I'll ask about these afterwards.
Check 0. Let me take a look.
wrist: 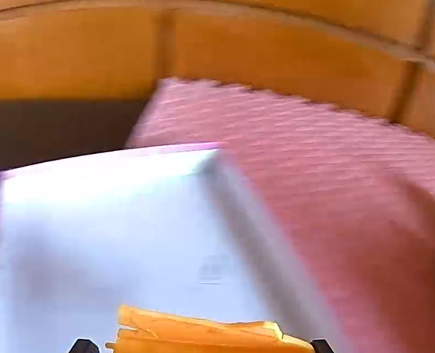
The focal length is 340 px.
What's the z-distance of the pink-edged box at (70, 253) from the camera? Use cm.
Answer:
21.2 cm.
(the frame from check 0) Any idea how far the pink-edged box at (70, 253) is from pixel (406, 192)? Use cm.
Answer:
34.2 cm.
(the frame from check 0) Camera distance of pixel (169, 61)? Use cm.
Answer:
49.2 cm.
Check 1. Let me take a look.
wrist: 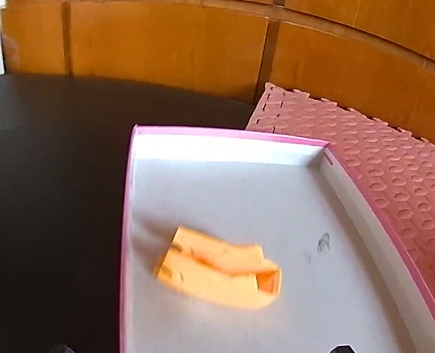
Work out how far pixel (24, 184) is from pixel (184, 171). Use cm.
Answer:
17.0 cm.
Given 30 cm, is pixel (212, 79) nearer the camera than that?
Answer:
Nope.
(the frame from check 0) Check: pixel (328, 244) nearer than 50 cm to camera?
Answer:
Yep.
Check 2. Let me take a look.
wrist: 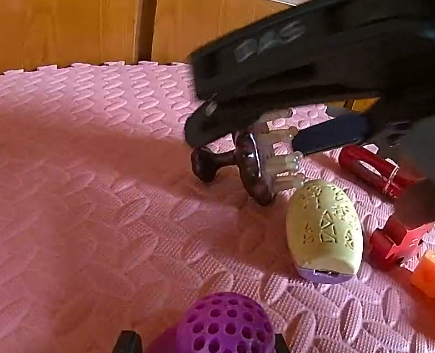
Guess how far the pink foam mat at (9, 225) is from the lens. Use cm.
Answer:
15.7 cm.
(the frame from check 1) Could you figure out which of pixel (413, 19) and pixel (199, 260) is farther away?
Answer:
Pixel (413, 19).
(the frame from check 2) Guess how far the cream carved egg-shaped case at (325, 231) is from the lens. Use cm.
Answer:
16.0 cm.
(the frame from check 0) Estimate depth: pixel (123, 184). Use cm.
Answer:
27.4 cm.
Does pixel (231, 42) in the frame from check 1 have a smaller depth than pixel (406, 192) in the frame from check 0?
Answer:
Nope.
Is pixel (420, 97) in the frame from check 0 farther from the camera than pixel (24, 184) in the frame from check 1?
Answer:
Yep.
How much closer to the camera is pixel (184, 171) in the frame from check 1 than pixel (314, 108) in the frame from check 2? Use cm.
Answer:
12.2 cm.
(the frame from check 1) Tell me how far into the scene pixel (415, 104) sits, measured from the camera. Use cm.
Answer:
48.9 cm.
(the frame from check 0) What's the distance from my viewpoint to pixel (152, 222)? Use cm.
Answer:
24.6 cm.
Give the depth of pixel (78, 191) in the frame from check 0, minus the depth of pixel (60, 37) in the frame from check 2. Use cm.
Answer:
-13.1 cm.
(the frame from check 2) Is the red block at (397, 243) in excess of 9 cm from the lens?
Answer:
Yep.
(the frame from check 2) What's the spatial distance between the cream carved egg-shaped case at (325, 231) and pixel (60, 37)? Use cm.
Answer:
40.7 cm.
